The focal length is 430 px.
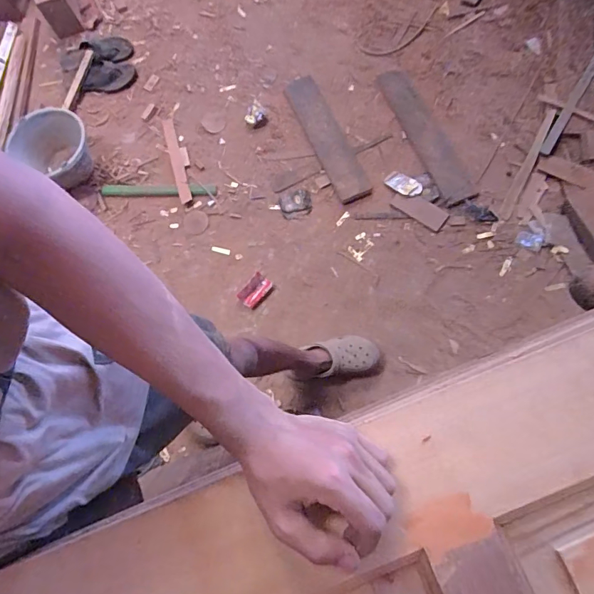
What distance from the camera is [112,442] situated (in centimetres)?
49.2

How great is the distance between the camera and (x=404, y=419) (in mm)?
352

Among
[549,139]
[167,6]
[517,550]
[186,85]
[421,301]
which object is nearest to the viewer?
[517,550]

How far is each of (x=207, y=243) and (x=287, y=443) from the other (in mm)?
1229

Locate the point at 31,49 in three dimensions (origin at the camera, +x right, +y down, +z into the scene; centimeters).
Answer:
(-110.0, -102.6, 178.2)

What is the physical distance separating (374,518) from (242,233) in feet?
4.093

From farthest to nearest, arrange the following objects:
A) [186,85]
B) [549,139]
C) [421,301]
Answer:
[186,85] > [549,139] > [421,301]

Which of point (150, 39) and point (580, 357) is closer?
point (580, 357)

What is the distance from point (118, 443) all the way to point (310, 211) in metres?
1.092

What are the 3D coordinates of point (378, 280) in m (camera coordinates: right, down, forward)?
(0.264, -0.052, 1.393)

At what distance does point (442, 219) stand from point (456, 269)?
17.9 cm

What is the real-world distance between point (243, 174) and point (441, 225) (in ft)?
2.307

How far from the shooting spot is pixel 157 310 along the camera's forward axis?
0.298m

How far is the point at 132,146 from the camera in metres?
1.605

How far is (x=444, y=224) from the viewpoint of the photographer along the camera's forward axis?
1.417 meters

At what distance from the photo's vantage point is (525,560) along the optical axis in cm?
33.4

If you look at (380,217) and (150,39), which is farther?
(150,39)

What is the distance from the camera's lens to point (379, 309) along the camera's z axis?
4.458ft

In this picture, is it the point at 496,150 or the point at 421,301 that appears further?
the point at 496,150

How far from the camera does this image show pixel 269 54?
168.3 cm

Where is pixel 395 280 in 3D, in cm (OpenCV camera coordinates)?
(31.8, -5.2, 138.7)

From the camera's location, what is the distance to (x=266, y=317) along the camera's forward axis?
54.86 inches

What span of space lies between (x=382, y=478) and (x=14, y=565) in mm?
300
